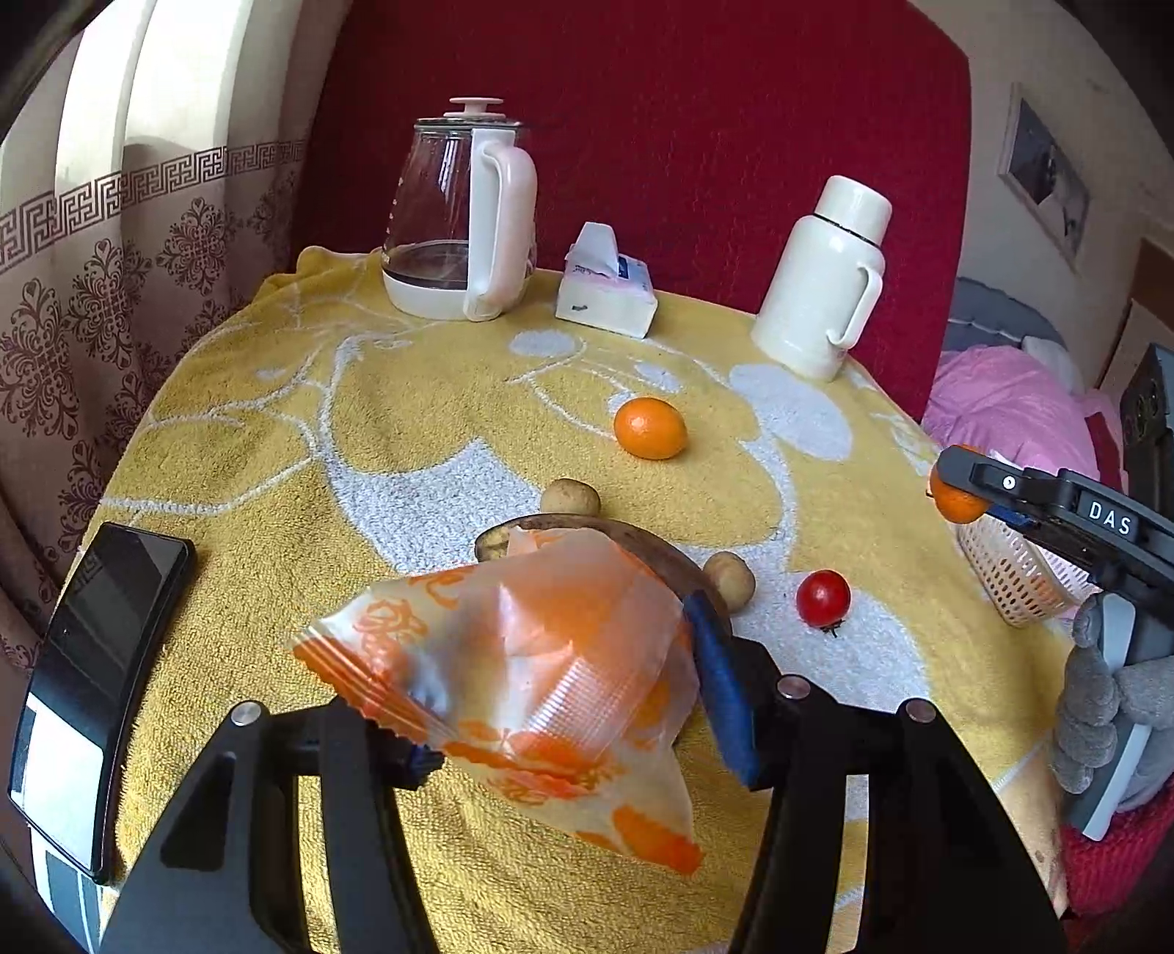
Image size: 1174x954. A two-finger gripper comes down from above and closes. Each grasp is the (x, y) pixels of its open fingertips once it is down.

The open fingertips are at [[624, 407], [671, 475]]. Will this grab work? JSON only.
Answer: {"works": true}

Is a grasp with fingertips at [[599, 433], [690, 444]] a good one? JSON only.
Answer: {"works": true}

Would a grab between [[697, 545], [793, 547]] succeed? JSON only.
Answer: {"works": false, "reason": "misses"}

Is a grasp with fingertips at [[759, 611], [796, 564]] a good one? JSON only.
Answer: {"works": false, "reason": "slips"}

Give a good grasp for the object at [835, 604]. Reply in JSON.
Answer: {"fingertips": [[785, 572], [848, 641]]}

